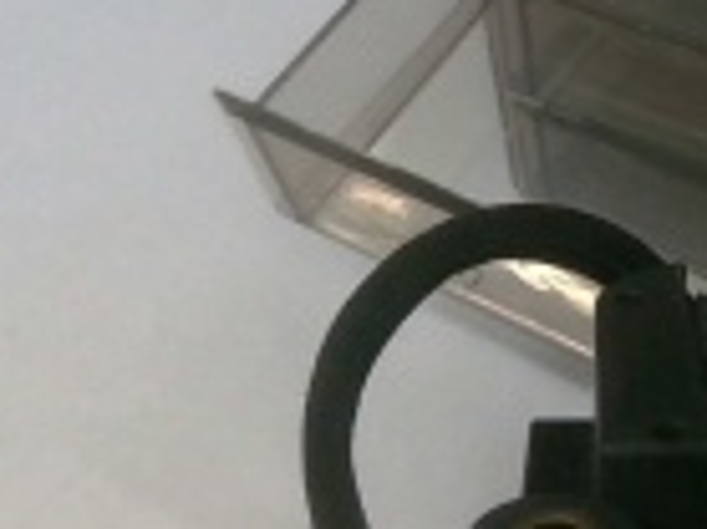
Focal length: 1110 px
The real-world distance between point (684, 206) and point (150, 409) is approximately 127 mm.
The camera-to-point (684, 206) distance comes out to 228 mm.
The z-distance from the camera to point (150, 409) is 261 mm.
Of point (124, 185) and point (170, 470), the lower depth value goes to point (170, 470).
